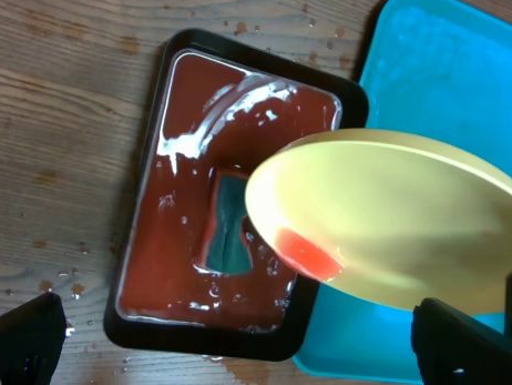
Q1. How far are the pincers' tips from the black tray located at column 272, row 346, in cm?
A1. 30 cm

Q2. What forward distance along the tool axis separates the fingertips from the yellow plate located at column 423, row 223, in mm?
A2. 118 mm

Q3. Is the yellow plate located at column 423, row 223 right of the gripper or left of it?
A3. right

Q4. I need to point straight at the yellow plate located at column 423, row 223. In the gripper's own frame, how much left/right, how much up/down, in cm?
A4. right: 11 cm, then down: 5 cm

